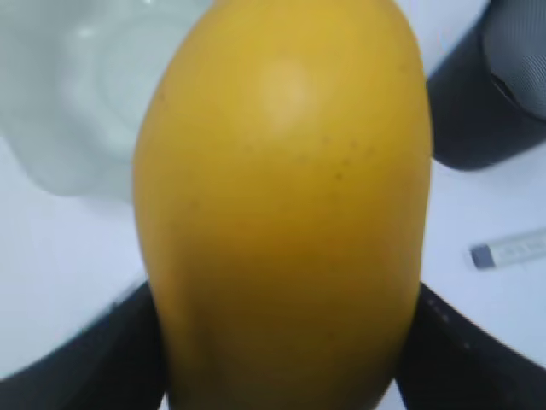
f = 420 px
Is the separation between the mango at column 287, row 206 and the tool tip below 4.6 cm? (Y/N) N.
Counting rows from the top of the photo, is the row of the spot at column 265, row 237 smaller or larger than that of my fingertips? Smaller.
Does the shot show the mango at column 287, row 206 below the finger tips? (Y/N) N.
